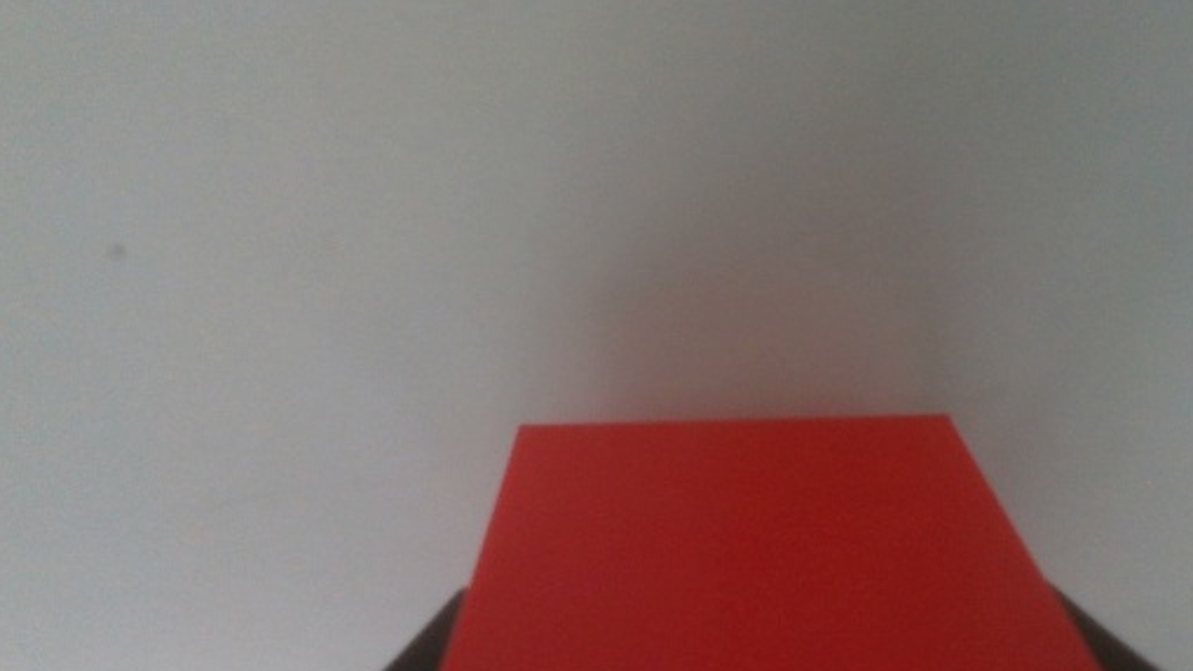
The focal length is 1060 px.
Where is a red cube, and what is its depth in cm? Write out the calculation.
Pixel: (769, 639)
Edges: (460, 615), (1065, 615)
Size in pixels = 1065 − 460 = 605 px
True size ≈ 5.2 cm
Distance from the camera = focal length × true size ÷ size in pixels = 1060 × 5.2 ÷ 605 = 9.1 cm
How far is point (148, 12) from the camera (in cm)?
11.5
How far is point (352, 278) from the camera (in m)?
0.125
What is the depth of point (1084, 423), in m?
0.136
